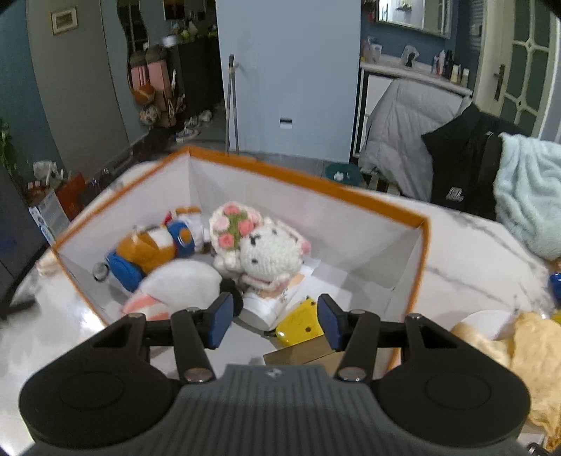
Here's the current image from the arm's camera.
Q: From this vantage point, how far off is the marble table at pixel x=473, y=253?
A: 31.8 centimeters
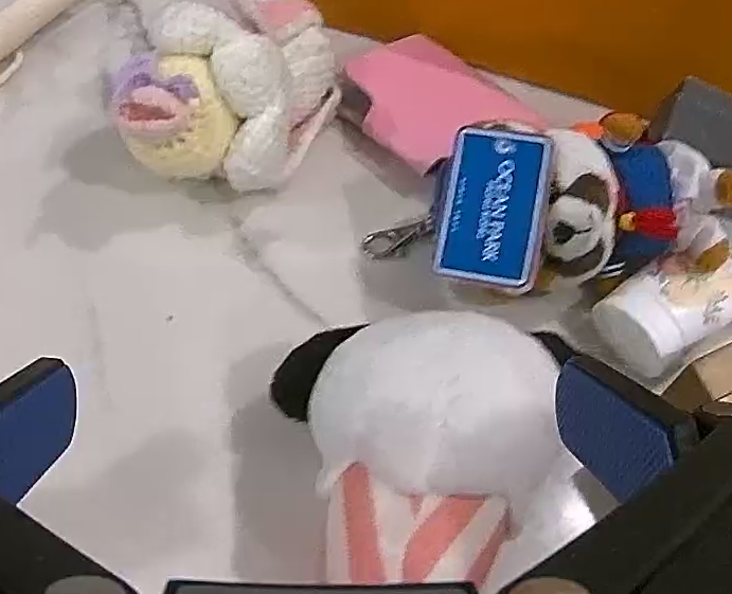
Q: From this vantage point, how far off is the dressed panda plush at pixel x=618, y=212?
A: 31.1 centimeters
